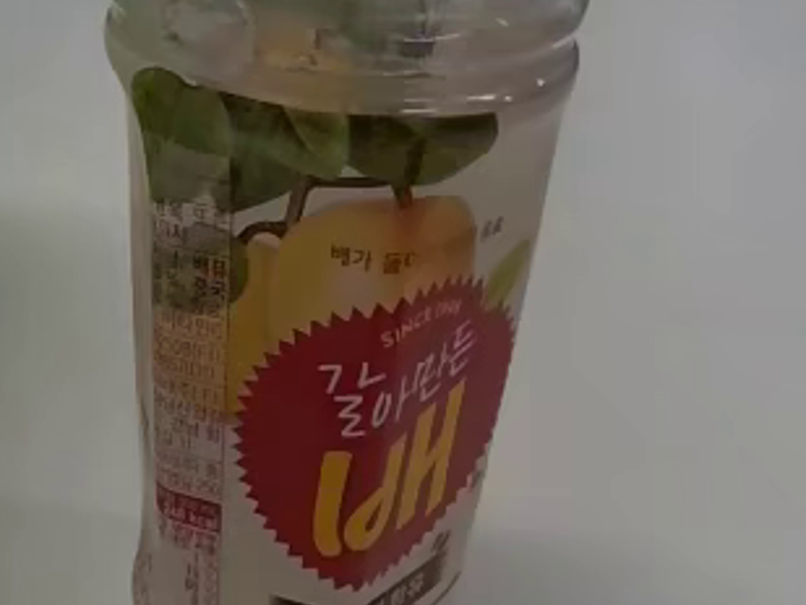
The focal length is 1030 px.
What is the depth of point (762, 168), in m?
0.44
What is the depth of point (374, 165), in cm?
12.7
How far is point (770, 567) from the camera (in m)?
0.25
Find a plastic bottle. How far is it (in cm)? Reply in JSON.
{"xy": [343, 152], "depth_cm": 12.6}
